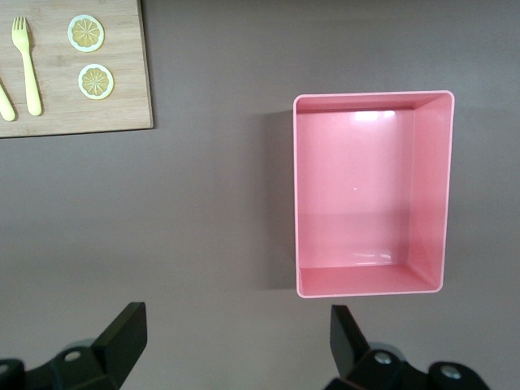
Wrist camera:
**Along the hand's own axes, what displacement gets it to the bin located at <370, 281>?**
Right 20.4 centimetres; down 13.4 centimetres; forward 37.1 centimetres.

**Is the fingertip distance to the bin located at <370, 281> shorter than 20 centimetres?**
No.

